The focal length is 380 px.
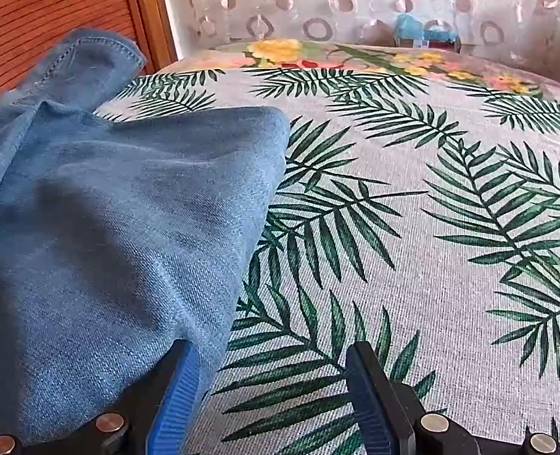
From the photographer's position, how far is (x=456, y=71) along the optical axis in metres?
1.125

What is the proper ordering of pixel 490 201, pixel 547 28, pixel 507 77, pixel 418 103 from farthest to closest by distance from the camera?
pixel 547 28 > pixel 507 77 > pixel 418 103 > pixel 490 201

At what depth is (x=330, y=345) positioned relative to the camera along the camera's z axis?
0.515 ft

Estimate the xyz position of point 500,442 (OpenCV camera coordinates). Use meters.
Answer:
(0.053, 0.049, 0.071)

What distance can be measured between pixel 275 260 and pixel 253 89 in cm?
23.7

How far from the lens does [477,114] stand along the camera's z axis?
30.6cm

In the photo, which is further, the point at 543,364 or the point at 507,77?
the point at 507,77

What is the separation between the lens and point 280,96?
1.165ft

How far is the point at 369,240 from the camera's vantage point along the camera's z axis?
201mm

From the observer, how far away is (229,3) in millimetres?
1981

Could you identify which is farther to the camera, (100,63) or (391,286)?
(100,63)

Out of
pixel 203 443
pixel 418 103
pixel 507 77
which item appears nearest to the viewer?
pixel 203 443

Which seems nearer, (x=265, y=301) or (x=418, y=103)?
(x=265, y=301)

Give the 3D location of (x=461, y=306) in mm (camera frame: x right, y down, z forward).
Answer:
(83, 34, 163)

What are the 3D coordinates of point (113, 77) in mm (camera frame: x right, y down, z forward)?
(-206, -192, 436)

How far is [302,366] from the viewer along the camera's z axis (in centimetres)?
15.1

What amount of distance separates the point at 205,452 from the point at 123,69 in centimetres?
46.4

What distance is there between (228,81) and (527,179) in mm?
311

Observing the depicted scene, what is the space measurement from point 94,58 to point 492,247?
1.601ft

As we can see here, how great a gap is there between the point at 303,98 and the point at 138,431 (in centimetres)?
32.2

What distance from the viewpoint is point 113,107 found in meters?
0.401

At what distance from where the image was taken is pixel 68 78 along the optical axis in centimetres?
41.2

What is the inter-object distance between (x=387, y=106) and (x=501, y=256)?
18.5 cm
